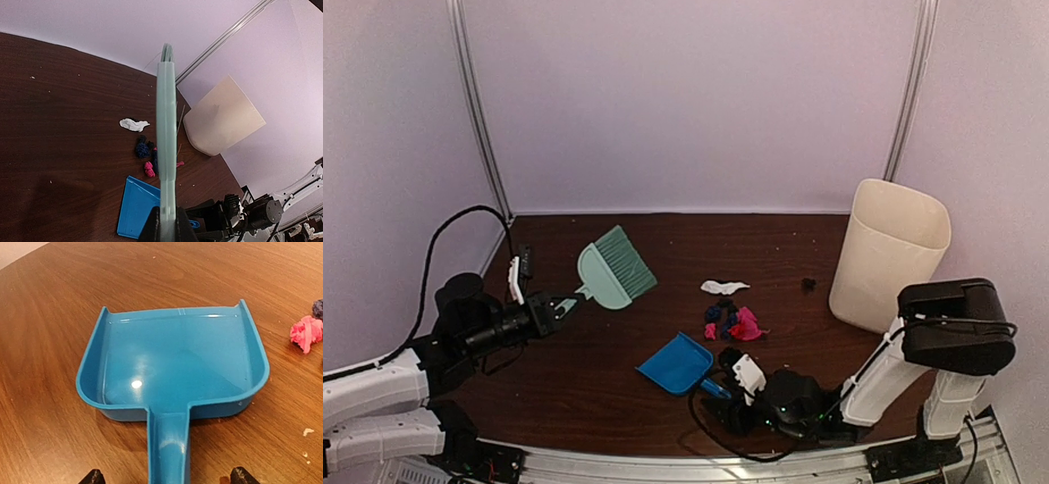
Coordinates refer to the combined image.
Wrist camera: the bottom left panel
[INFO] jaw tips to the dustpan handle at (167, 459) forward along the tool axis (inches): 0.6
